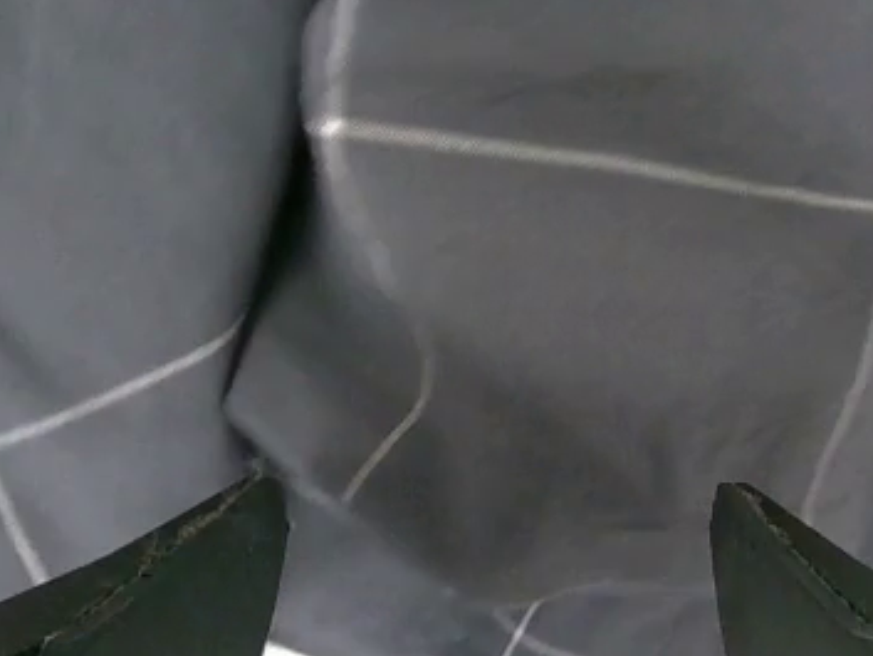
Query: remaining TCP advance to the cloth at pixel (x=535, y=167)?
Result: 45 mm.
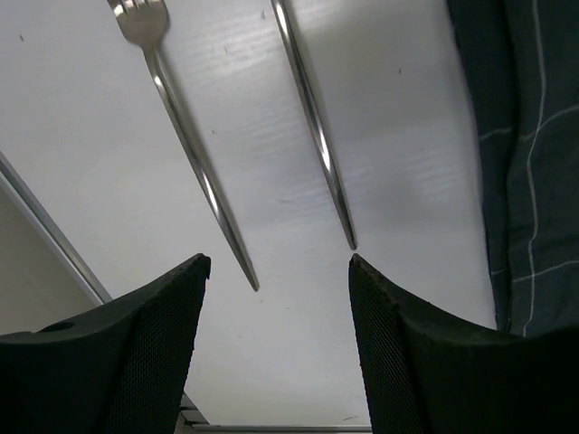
Query: remaining TCP advance to the metal fork at pixel (x=141, y=18)?
Result: 101 mm.
